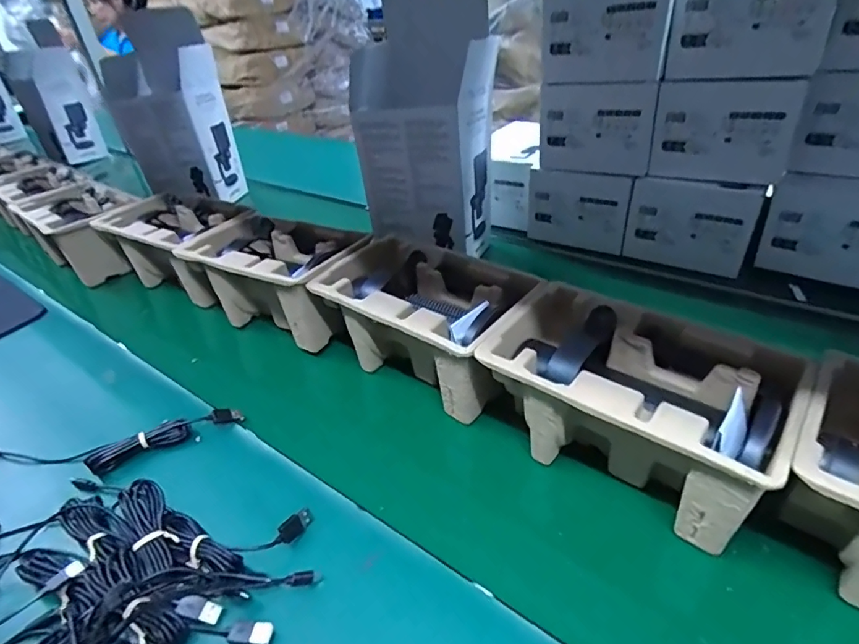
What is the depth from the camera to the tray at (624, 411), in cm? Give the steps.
Edges: (486, 332), (786, 483)
True span across the view ≈ 28.4 cm
Span in pixels = √((786 − 486)² + (483 − 332)²) = 336 px
Focal length ≈ 490 px
Depth = focal length × true span ÷ span in pixels = 490 × 28.4 ÷ 336 = 41.4 cm
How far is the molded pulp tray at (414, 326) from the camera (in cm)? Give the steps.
Edges: (308, 289), (541, 280)
True span across the view ≈ 25.6 cm
Span in pixels = √((541 − 308)² + (289 − 280)²) = 233 px
Depth = focal length × true span ÷ span in pixels = 490 × 25.6 ÷ 233 = 53.8 cm
